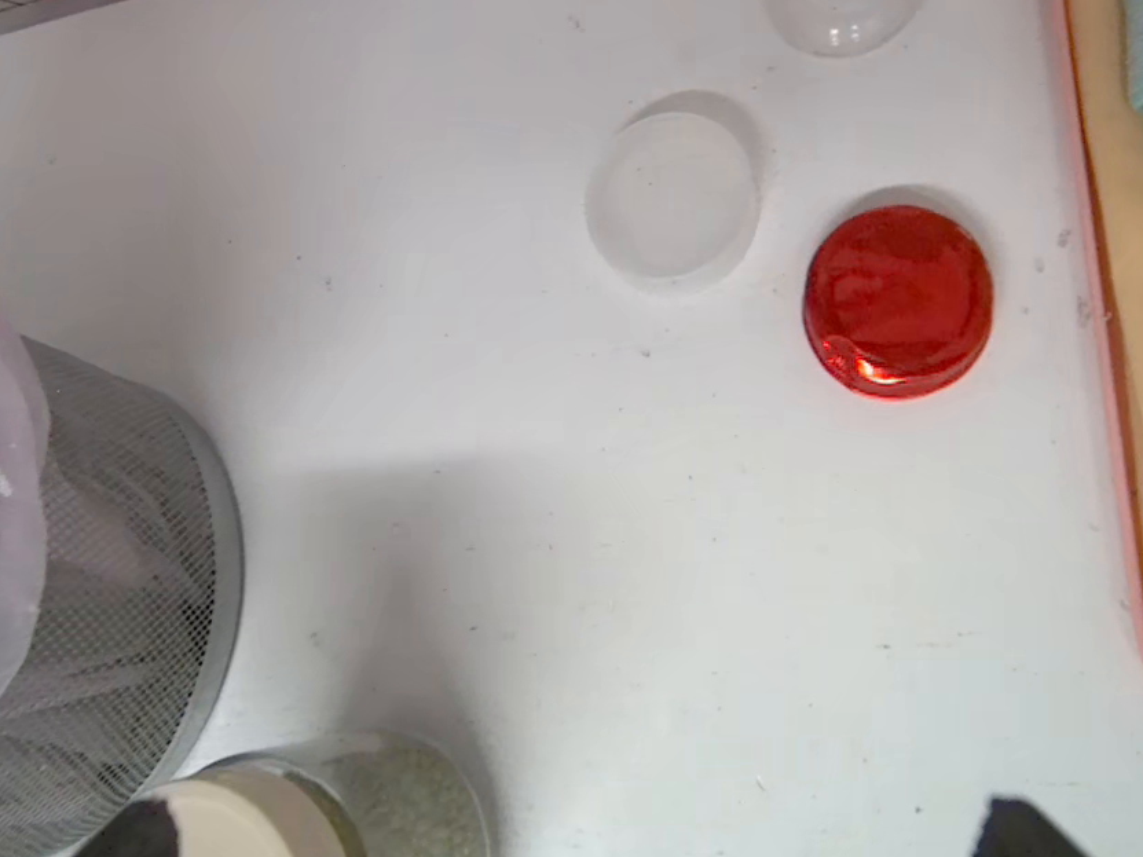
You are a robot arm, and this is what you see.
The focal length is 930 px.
1. How far should the jaws open to grab the shiny red round lid at [898, 292]? I need it in mm. A rough figure will do.
62 millimeters
2. What's the range from the camera to the shiny red round lid at [898, 292]? I need it in mm. A rough figure will do.
322 millimeters
